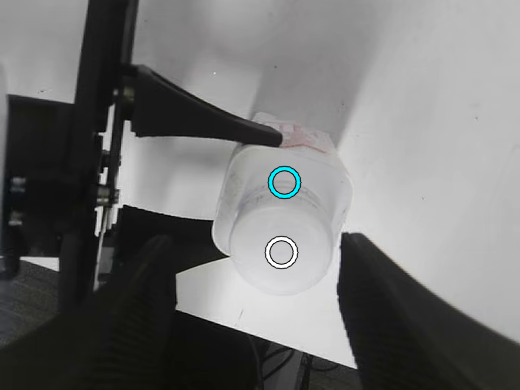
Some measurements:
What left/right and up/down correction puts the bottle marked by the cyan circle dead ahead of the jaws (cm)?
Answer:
1.2cm to the right and 0.6cm up
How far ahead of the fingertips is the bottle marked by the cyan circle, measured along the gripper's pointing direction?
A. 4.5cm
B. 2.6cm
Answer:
A
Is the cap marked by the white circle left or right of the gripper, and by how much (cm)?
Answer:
0.9cm to the right
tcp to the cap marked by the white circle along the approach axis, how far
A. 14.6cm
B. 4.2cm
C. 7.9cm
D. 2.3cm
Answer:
D
